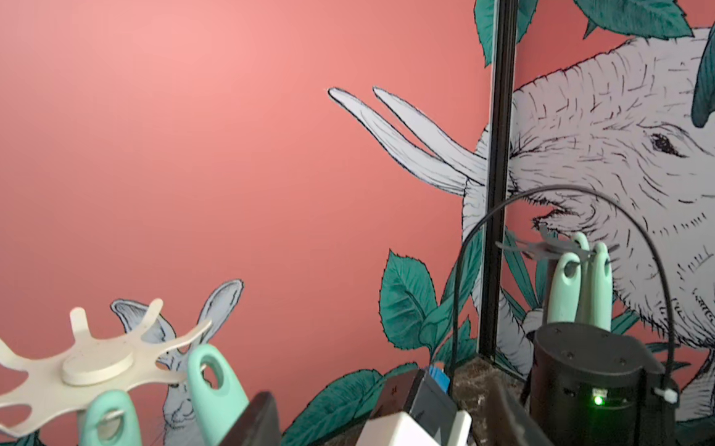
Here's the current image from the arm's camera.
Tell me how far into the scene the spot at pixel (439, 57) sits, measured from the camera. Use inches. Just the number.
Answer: 31.5
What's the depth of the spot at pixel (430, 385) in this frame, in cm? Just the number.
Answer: 21.5
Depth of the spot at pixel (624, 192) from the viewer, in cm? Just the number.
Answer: 73.7
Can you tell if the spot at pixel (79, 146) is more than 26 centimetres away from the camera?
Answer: yes
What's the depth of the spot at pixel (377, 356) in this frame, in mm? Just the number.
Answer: 838
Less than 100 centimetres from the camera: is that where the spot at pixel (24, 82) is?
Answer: yes
